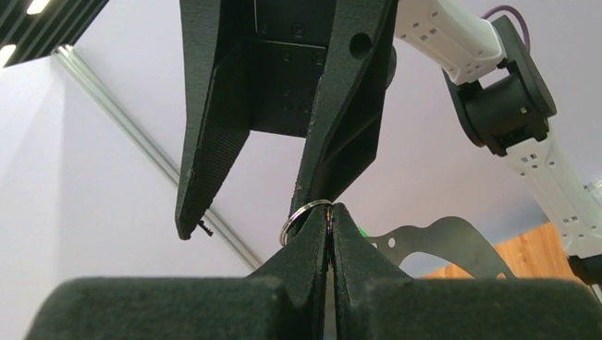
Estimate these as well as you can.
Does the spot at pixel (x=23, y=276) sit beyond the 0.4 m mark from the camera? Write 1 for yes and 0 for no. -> 1
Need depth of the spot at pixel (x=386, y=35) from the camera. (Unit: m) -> Roughly 0.157 m from the viewpoint.
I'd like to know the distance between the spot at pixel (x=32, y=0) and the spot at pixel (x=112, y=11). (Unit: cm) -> Roughly 252.5 cm.
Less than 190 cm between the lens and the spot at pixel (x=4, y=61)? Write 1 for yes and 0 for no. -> 0
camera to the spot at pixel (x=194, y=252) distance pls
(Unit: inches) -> The depth is 39.8 in.
